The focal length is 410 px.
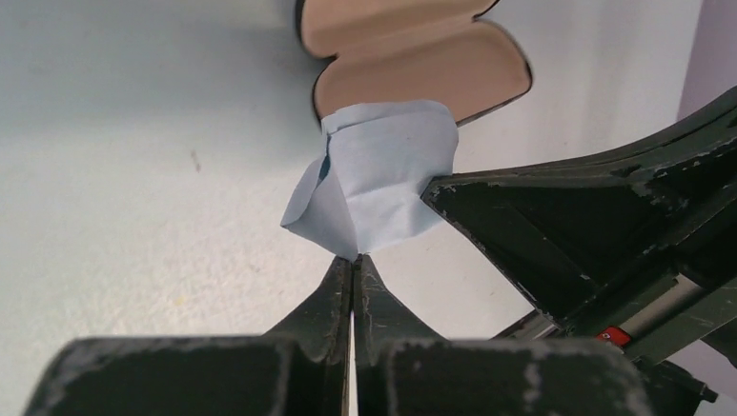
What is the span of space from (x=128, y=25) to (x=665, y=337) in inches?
9.30

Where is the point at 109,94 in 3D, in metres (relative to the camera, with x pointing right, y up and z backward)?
(-0.110, 0.048, -0.170)

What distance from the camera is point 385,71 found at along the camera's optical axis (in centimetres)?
23.9

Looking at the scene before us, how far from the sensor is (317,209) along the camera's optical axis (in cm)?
13.0

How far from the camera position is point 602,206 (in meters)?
0.155

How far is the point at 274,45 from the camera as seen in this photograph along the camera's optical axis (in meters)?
0.208

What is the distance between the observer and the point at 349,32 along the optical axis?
0.749 feet

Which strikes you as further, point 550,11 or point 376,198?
point 550,11

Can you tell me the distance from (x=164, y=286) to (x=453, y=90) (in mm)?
197

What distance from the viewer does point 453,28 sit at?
27.7 cm

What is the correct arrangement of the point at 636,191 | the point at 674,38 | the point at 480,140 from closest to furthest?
1. the point at 636,191
2. the point at 480,140
3. the point at 674,38

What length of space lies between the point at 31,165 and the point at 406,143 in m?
0.155

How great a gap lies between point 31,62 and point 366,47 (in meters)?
0.158

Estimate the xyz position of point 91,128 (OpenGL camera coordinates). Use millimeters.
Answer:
(-117, 33, -169)

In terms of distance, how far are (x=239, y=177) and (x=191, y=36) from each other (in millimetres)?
70

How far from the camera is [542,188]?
0.542ft

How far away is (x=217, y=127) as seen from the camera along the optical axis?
0.201 metres

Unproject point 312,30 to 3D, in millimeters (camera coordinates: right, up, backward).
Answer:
(-28, 87, -202)

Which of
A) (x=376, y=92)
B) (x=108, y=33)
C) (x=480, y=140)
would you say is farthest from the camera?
(x=480, y=140)

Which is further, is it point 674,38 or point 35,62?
point 674,38

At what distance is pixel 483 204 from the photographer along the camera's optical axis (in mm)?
181

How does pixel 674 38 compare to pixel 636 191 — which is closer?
pixel 636 191

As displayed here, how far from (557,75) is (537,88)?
3.1cm
